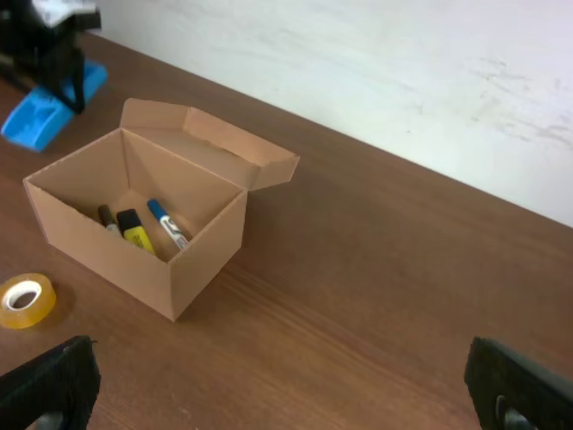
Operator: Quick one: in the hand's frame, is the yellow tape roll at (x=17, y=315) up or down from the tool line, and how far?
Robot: The up/down move of the end effector in its own frame that lines it up with the yellow tape roll at (x=17, y=315) is 7.1 inches down.
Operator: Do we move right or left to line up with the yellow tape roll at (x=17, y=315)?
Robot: Left for the yellow tape roll at (x=17, y=315).
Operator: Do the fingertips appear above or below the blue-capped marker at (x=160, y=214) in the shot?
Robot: In the shot, the fingertips are below the blue-capped marker at (x=160, y=214).
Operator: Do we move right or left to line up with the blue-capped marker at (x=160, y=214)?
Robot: Left for the blue-capped marker at (x=160, y=214).
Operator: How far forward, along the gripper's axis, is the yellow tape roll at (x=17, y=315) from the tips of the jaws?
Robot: 9.1 inches forward.
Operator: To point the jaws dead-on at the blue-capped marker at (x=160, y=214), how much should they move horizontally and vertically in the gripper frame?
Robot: It's 6.6 inches left and 5.6 inches down in the gripper's frame.
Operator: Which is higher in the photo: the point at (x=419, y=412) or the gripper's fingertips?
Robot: In the photo, the gripper's fingertips appear higher than the point at (x=419, y=412).
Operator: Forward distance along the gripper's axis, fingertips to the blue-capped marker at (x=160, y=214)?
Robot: 15.4 inches ahead.
